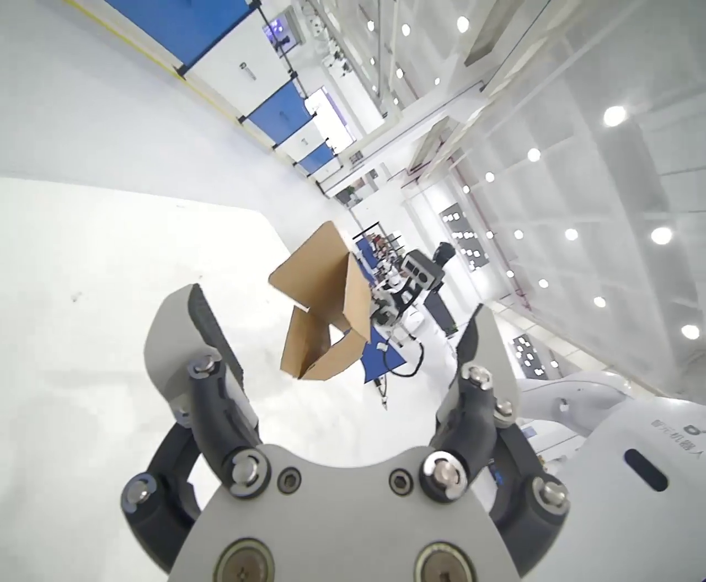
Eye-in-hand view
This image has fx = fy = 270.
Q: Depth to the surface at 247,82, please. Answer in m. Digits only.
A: 3.41
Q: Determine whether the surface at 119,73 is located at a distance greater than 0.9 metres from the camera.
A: yes
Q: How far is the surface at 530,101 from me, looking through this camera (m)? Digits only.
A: 7.29
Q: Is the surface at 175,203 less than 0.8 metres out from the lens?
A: yes
